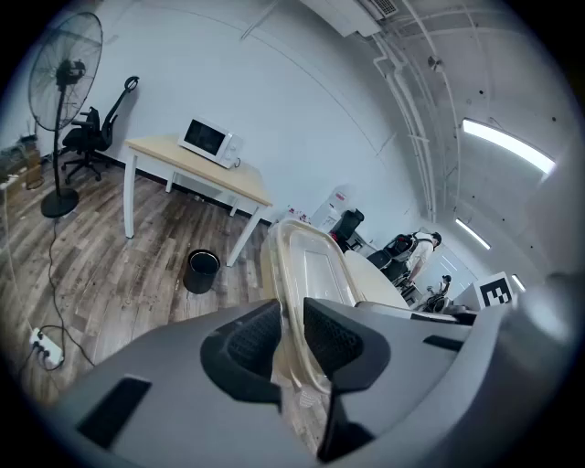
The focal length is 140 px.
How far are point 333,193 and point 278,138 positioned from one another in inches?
53.86

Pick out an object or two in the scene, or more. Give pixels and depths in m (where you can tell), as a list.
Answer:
- long strip light (507, 147)
- white microwave oven (209, 139): 0.811 m

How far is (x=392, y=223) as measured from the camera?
12.656 feet

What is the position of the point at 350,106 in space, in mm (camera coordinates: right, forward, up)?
(881, 1626, 1935)

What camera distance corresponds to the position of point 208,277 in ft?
2.91

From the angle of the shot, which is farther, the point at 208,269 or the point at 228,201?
the point at 228,201

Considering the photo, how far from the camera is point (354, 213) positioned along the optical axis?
2915 mm

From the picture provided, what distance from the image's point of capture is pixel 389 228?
3.95 metres

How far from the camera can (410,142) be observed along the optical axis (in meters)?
2.29

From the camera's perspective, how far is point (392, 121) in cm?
190.7

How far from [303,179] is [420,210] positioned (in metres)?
5.09

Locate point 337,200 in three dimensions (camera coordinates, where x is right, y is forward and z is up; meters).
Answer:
(0.802, 2.419, 0.566)

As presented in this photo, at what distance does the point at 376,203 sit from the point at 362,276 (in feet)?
8.79

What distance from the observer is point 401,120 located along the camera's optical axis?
1918mm

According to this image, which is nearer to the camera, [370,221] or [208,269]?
[208,269]

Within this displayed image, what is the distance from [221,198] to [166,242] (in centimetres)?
111.8

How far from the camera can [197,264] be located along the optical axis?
1.01m

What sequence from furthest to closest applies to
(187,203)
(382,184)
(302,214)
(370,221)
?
(370,221)
(382,184)
(302,214)
(187,203)
